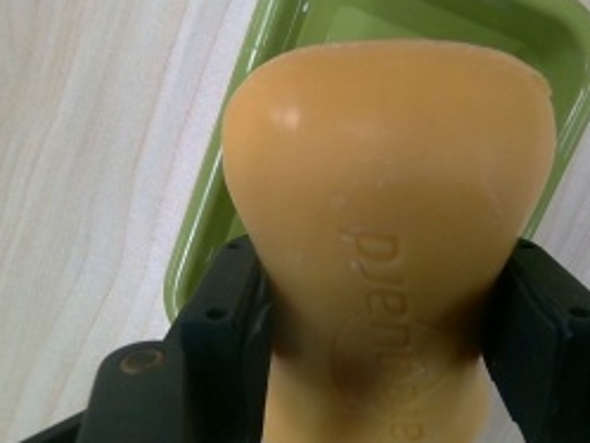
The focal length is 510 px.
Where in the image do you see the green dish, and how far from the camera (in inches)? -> column 486, row 27, 5.8 in
